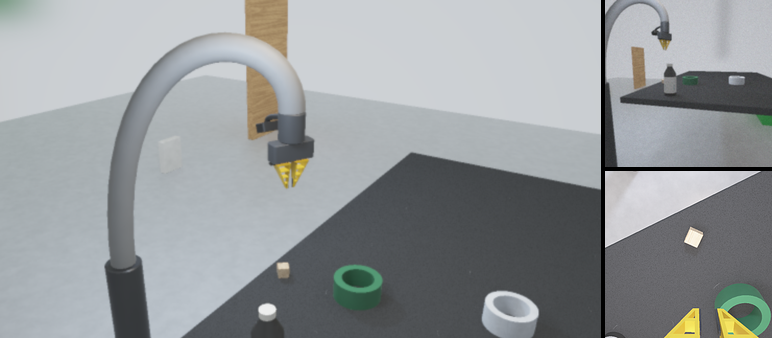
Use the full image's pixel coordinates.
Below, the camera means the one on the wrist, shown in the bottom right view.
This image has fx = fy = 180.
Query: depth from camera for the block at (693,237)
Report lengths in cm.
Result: 32.8 centimetres.
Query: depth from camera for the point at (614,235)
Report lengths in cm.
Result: 108.0 centimetres.
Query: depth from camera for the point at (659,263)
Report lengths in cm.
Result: 37.9 centimetres.
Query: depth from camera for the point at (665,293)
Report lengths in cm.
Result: 40.3 centimetres.
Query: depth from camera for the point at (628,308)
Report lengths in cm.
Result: 42.0 centimetres.
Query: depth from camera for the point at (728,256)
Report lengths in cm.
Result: 36.6 centimetres.
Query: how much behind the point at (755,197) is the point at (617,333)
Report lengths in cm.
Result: 11.9 centimetres.
